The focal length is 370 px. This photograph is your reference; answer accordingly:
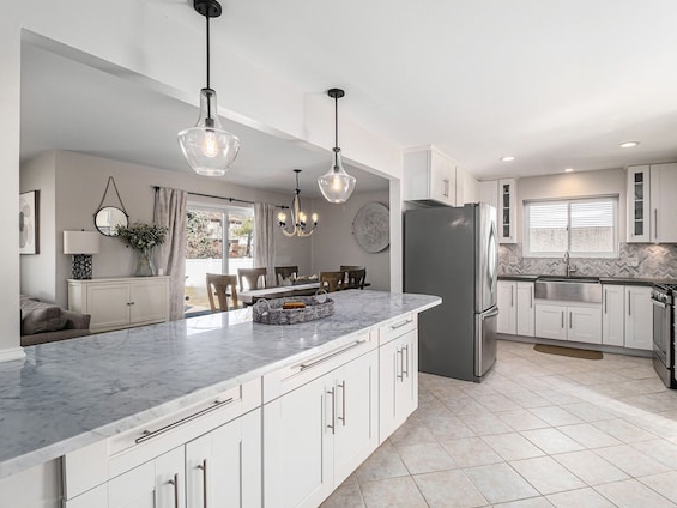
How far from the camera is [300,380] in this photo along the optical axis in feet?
5.18

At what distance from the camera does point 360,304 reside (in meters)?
2.58

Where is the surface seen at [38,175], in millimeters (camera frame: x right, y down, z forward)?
(-3621, -951, 4581)

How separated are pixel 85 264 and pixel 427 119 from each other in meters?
4.25

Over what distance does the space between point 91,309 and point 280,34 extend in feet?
13.1

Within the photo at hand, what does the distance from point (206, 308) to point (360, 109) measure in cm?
439

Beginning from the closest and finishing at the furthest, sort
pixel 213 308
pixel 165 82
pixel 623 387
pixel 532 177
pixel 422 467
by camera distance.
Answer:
pixel 165 82 → pixel 422 467 → pixel 623 387 → pixel 213 308 → pixel 532 177

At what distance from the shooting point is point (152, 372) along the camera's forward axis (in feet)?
4.00

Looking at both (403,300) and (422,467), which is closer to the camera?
(422,467)

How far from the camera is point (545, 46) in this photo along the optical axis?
6.59ft

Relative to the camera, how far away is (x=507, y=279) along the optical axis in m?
5.11

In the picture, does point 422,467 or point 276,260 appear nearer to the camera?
point 422,467

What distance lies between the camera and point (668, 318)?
10.7 ft

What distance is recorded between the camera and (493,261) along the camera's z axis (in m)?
3.91

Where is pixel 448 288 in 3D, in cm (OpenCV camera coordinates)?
(113, 35, 375)

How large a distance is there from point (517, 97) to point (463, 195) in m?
2.25

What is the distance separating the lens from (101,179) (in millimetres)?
4748

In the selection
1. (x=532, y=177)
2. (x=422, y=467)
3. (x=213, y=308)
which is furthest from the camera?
(x=532, y=177)

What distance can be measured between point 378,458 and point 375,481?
23cm

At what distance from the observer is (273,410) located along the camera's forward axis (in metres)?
1.43

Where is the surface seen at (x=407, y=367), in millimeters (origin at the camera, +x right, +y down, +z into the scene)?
(496, 804, 2606)

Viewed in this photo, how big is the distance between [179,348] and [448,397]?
8.28ft

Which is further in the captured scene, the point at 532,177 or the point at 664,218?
the point at 532,177
